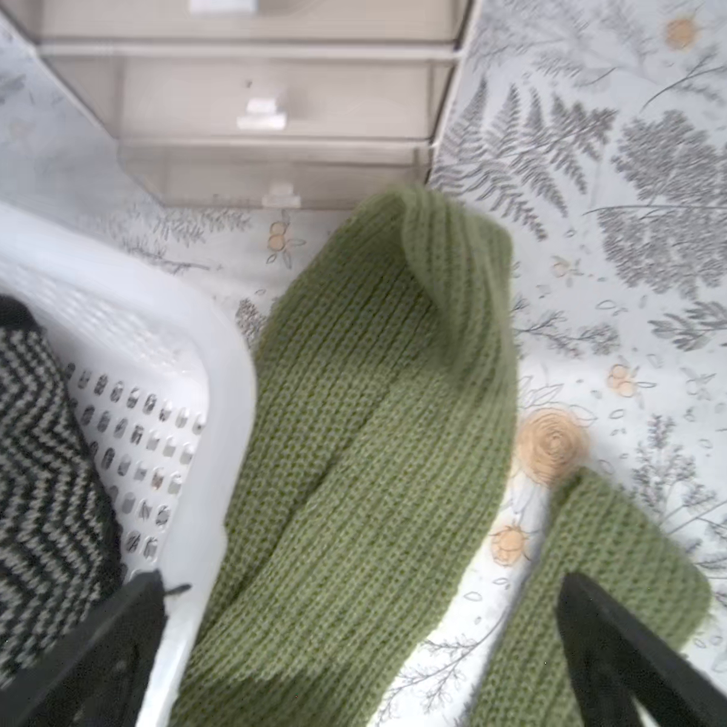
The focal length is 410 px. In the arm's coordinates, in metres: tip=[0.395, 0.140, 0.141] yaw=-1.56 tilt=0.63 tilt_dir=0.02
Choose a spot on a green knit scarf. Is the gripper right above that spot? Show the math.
Green knit scarf: pixel (368, 493)
Where the gripper would land: (363, 506)
Error right in the image ≈ 0.003 m
Error up in the image ≈ 0.006 m
Image right, in the arm's axes = (cos(yaw), sin(yaw)) = (cos(-1.56), sin(-1.56)) = (0.011, -1.000)
Image up, in the arm's axes = (-sin(yaw), cos(yaw)) = (1.000, 0.011)
Move = error right × image right + error up × image up = 0.003 × (0.011, -1.000) + 0.006 × (1.000, 0.011) = (0.006, -0.003) m
Goal = tip + move = (0.395, 0.140) + (0.006, -0.003) = (0.401, 0.137) m
Length of the move = √(0.006² + (-0.003)²) = 0.007 m
Lined up (within 0.02 m)? 0.007 < 0.02, so yes
